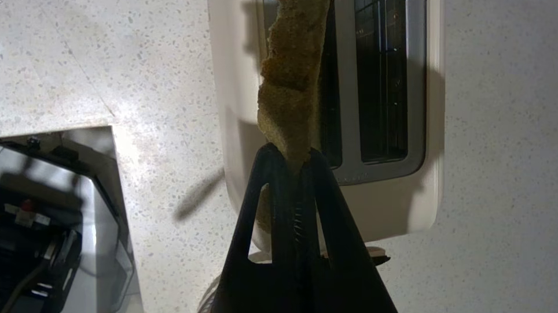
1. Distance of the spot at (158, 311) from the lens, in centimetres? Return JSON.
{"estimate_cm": 37.8}
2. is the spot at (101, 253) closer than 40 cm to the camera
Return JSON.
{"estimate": false}
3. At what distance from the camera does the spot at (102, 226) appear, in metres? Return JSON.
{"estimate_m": 0.950}
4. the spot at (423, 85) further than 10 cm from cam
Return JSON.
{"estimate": true}
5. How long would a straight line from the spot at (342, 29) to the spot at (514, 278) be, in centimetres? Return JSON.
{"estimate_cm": 43.4}
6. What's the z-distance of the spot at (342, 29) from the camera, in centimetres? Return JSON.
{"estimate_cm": 20.9}
